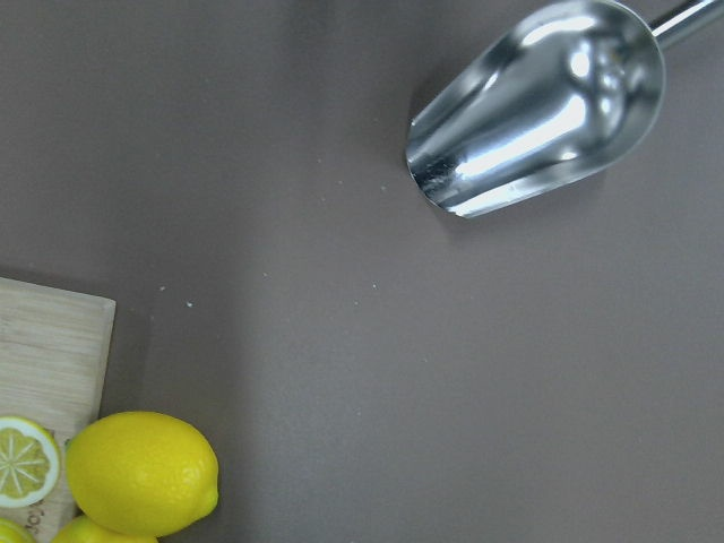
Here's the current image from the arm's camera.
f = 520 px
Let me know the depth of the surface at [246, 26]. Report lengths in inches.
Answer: 12.5 inches
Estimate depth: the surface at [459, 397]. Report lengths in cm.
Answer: 35.2 centimetres
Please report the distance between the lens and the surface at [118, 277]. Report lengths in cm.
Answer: 33.0 centimetres
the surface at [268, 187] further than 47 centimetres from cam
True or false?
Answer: false
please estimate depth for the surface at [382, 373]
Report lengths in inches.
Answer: 13.7 inches
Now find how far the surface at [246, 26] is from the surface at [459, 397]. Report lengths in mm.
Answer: 273 millimetres
